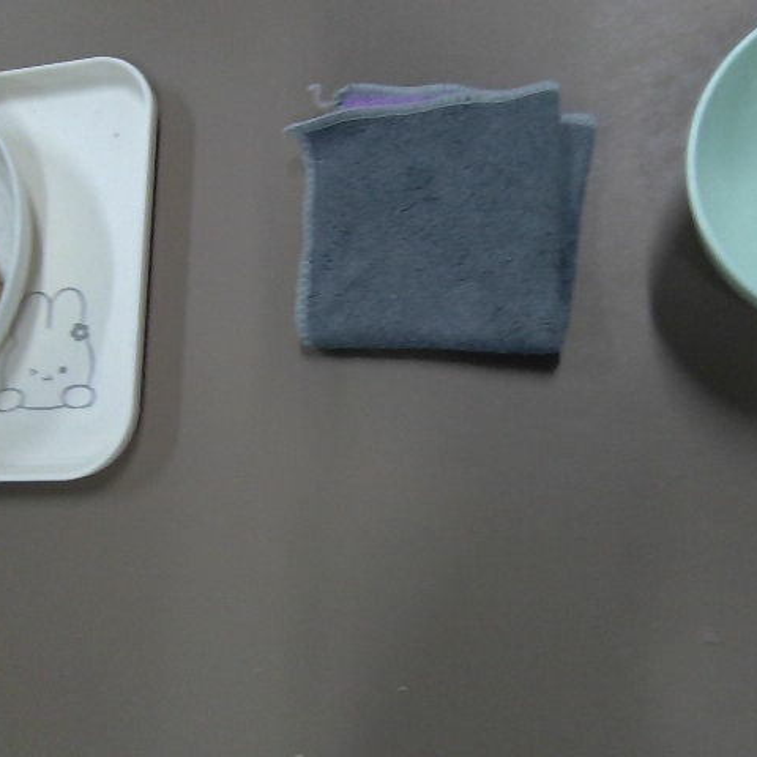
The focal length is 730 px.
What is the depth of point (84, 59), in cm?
40.4
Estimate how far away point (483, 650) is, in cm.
31.3
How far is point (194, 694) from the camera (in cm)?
33.4
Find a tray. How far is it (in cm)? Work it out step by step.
Pixel: (48, 413)
Edges: (39, 480), (47, 67)
Span in pixels = √((47 - 39)² + (480 - 67)²) = 413 px
Real span ≈ 22.5 cm
Depth = focal length × real span / span in pixels = 730 × 22.5 / 413 = 39.8 cm
